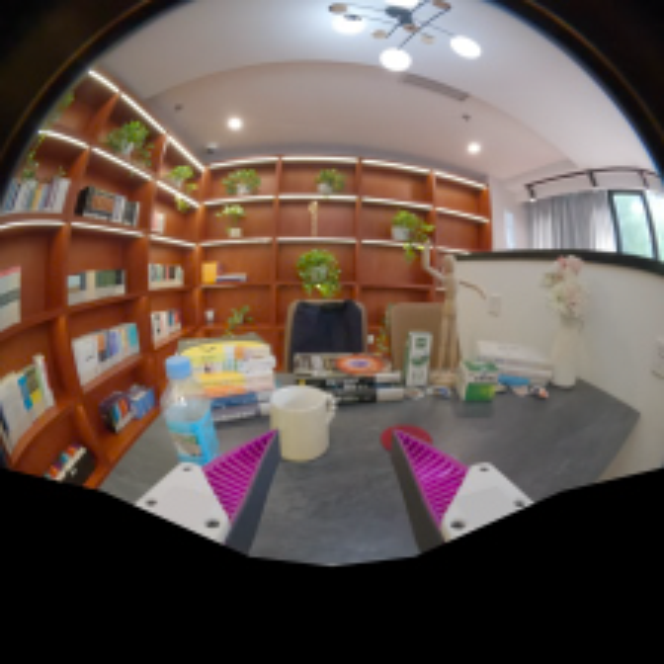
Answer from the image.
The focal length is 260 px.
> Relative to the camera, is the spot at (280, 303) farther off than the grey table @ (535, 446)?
Yes
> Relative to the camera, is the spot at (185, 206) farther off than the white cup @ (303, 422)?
Yes
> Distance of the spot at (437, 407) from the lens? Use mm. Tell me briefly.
Along the camera's viewing axis, the spot at (437, 407) is 500 mm out.
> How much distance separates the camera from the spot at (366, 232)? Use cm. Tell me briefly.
Relative to the camera, the spot at (366, 232) sits at a depth of 246.0 cm.
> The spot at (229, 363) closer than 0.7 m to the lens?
Yes
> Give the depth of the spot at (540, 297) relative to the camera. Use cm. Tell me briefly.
Looking through the camera, the spot at (540, 297) is about 76.0 cm away.
